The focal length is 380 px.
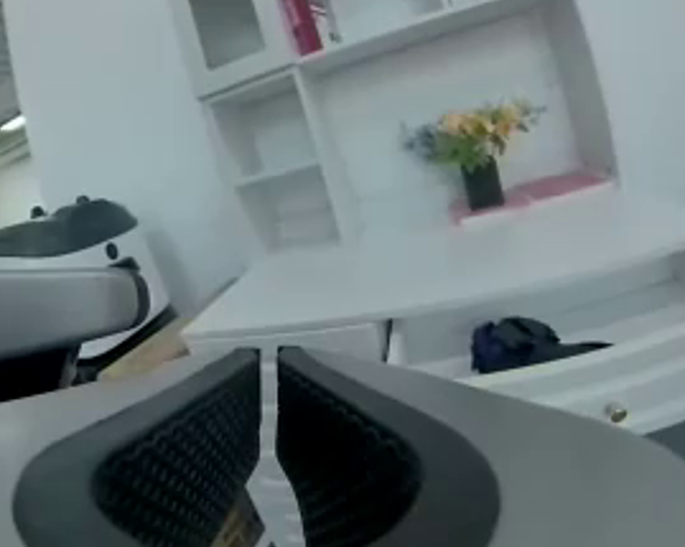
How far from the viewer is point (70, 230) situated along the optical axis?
888 millimetres

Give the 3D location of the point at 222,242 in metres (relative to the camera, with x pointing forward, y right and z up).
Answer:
(1.326, -0.421, 0.097)

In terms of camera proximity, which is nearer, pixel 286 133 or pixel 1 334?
pixel 1 334

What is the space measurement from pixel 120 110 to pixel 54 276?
142.6 centimetres

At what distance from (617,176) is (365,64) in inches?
29.34

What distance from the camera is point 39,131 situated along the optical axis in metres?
1.308

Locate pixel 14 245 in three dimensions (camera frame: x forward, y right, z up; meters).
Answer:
(0.819, -0.862, 0.020)

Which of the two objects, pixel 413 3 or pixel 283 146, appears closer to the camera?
pixel 413 3

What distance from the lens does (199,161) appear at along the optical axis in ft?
4.004

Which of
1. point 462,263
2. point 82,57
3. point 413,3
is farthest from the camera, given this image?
point 82,57

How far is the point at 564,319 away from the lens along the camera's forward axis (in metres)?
0.682

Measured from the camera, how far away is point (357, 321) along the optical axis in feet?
2.206

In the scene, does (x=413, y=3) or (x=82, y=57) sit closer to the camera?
(x=413, y=3)

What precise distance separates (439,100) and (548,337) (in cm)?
74.7

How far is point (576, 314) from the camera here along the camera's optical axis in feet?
2.230

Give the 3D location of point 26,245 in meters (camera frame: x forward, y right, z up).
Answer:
(0.827, -0.823, 0.024)

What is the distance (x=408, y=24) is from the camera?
768 mm

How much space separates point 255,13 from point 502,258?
802 millimetres

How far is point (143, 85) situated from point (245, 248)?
0.733 m

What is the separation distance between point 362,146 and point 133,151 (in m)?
0.860

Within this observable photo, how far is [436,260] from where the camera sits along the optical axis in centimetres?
80.9

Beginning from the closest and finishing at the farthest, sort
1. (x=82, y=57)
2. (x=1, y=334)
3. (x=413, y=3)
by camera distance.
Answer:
1. (x=1, y=334)
2. (x=413, y=3)
3. (x=82, y=57)

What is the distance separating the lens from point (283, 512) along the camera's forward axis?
0.892m
